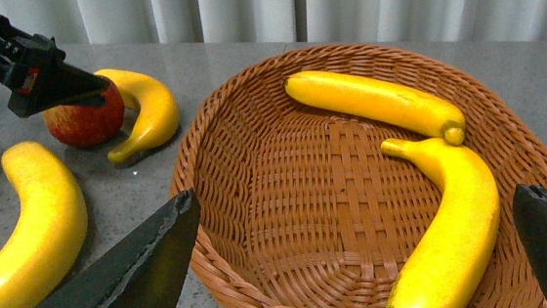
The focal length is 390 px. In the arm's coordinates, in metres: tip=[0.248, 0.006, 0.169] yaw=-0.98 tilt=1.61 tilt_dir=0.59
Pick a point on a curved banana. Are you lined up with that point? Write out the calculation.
Curved banana: pixel (42, 248)
Going straight down, the gripper lands: below the picture
Offset right in the picture ≈ -0.179 m
Offset up in the picture ≈ 0.091 m
Picture right, in the arm's axes = (cos(yaw), sin(yaw)) = (cos(-0.98), sin(-0.98)) = (0.557, -0.830)
Picture up, in the arm's axes = (-sin(yaw), cos(yaw)) = (0.830, 0.557)
Move = offset right * picture right + offset up * picture up = -0.179 * (0.557, -0.830) + 0.091 * (0.830, 0.557) = (-0.024, 0.199) m
New position = tip + move = (0.248, 0.006) + (-0.024, 0.199) = (0.224, 0.205) m
Distance to move = sqrt((-0.024)^2 + 0.199^2) = 0.200 m
Lined up (within 0.02 m)? 0.200 >= 0.02, so no
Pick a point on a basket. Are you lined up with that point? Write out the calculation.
Basket: pixel (314, 222)
Going straight down, the gripper lands: below the picture
Offset right in the picture ≈ -0.012 m
Offset up in the picture ≈ 0.136 m
Picture right, in the arm's axes = (cos(yaw), sin(yaw)) = (cos(-0.98), sin(-0.98)) = (0.557, -0.830)
Picture up, in the arm's axes = (-sin(yaw), cos(yaw)) = (0.830, 0.557)
Move = offset right * picture right + offset up * picture up = -0.012 * (0.557, -0.830) + 0.136 * (0.830, 0.557) = (0.106, 0.086) m
New position = tip + move = (0.248, 0.006) + (0.106, 0.086) = (0.354, 0.092) m
Distance to move = sqrt(0.106^2 + 0.086^2) = 0.136 m
Lined up (within 0.02 m)? 0.136 >= 0.02, so no
